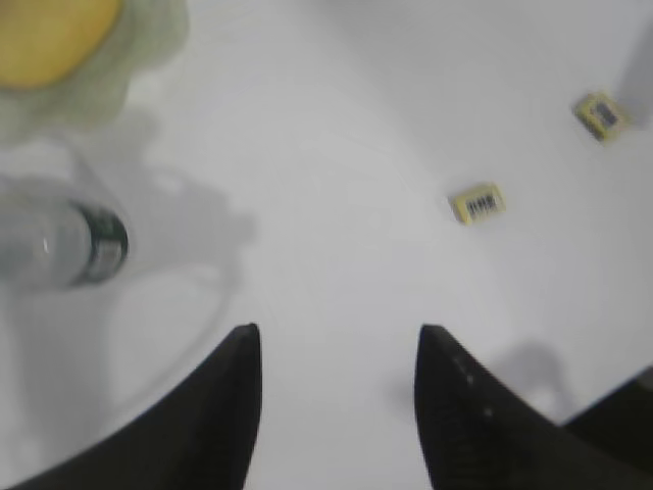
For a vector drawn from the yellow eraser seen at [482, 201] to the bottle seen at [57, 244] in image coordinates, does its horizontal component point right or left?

Left

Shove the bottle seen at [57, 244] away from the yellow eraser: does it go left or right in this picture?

Left

